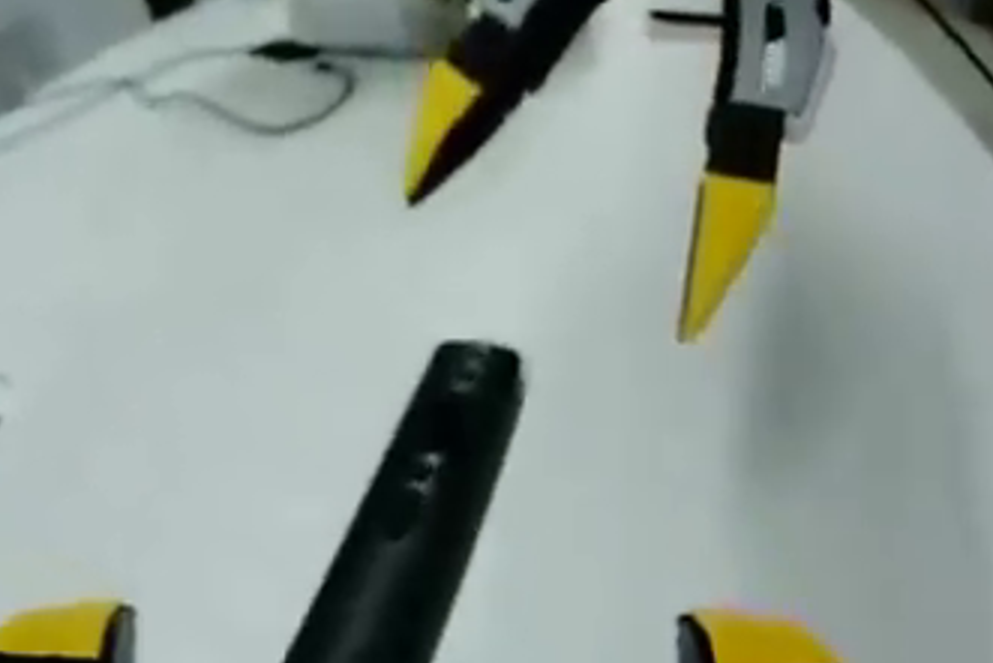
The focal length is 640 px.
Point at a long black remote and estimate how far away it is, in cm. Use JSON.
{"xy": [364, 646], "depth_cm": 16.8}
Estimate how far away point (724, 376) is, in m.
0.24
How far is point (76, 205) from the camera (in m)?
0.47
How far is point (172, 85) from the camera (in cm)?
67.3
